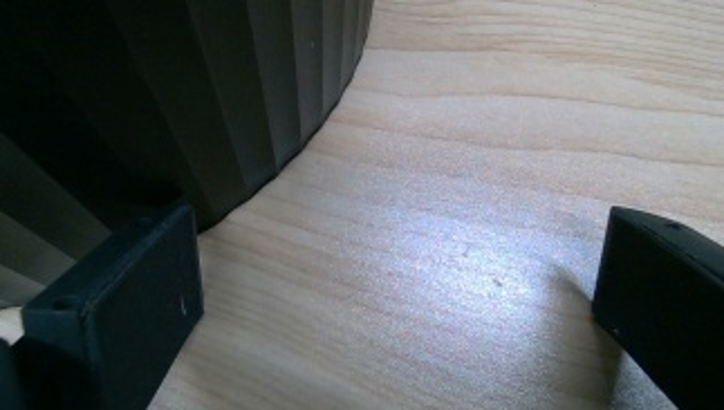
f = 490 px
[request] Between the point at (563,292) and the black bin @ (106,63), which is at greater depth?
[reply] point at (563,292)
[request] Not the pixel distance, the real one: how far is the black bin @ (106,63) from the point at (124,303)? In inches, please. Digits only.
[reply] 1.2
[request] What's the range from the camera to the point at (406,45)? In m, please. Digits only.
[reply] 0.134
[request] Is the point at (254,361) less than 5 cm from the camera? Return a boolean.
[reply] false
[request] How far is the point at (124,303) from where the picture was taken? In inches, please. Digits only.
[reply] 2.4
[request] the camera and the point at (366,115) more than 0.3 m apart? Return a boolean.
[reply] false
